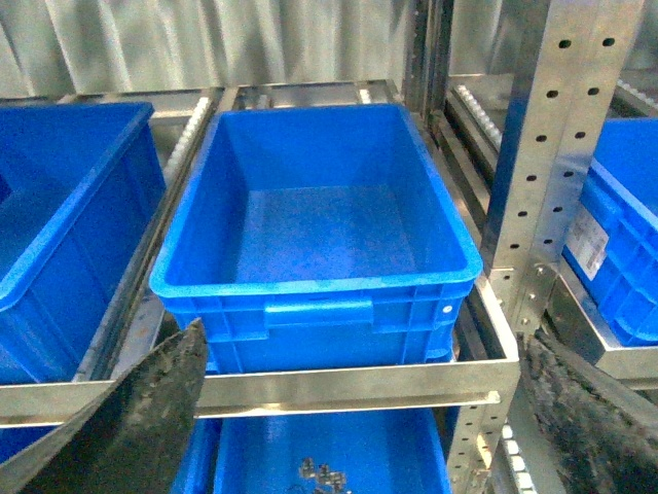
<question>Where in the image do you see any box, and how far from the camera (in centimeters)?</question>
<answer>(x=411, y=314), 41.5 cm</answer>
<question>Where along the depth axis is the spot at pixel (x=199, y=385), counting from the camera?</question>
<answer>9.5 cm</answer>
